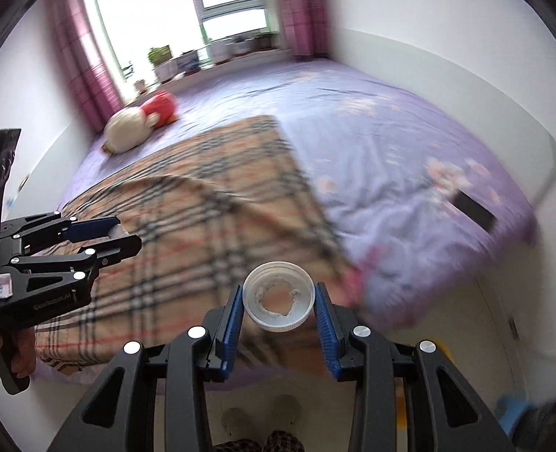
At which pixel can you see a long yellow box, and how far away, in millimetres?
Long yellow box not found
